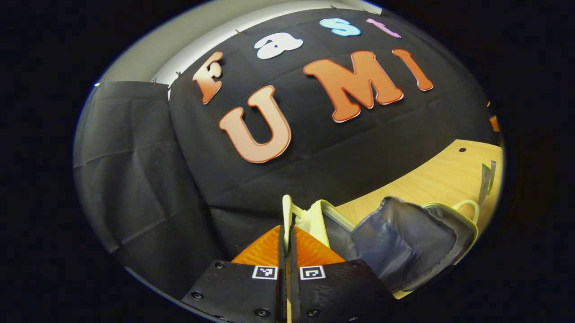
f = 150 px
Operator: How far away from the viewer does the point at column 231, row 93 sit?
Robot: 22.6 inches
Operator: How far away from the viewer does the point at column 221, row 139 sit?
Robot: 25.1 inches
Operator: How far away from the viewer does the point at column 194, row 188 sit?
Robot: 26.4 inches
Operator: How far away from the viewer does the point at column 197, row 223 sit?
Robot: 22.9 inches
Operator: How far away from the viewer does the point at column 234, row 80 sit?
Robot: 21.9 inches
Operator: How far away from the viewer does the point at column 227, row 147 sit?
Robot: 25.3 inches
